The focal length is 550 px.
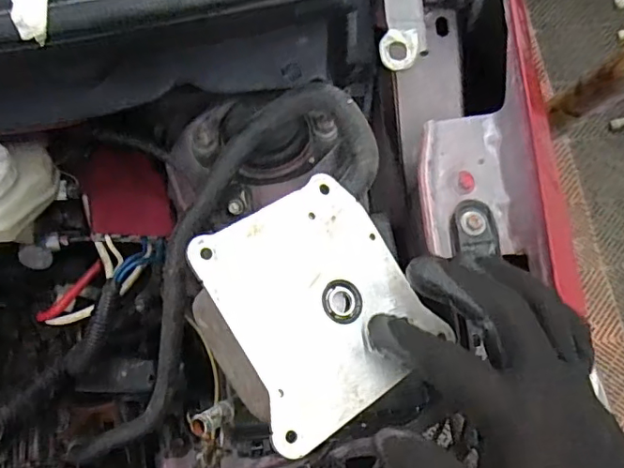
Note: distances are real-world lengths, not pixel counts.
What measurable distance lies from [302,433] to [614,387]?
1.485 meters

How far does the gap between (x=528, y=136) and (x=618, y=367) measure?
135.7cm

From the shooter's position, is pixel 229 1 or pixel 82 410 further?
pixel 82 410

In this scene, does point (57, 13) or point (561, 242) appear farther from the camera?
point (561, 242)

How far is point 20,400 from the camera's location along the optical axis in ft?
1.743

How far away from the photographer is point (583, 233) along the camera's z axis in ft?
5.452

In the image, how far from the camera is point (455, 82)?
47.6 centimetres

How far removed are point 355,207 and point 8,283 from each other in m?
0.474

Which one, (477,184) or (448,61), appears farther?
(448,61)

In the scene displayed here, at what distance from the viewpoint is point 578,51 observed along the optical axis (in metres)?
1.985

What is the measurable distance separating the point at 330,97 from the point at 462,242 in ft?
0.451

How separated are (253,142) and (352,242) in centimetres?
15.6

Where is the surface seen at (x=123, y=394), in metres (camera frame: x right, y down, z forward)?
(-0.200, 0.170, 0.555)

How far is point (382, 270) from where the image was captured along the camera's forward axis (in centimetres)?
32.9

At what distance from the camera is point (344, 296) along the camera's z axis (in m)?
0.316

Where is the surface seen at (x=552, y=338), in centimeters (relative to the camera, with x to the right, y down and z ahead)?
(12.1, 5.4, 28.8)

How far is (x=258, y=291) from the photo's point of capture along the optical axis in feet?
0.965

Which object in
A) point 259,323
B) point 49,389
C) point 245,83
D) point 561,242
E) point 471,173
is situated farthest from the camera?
point 49,389

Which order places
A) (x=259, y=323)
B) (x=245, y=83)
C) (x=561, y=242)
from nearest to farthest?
(x=259, y=323)
(x=561, y=242)
(x=245, y=83)

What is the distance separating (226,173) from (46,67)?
0.147 meters

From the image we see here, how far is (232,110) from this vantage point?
51.2 centimetres

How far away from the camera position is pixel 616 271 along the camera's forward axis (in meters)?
1.611

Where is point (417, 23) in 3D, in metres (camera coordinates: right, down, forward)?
(0.067, -0.135, 0.387)
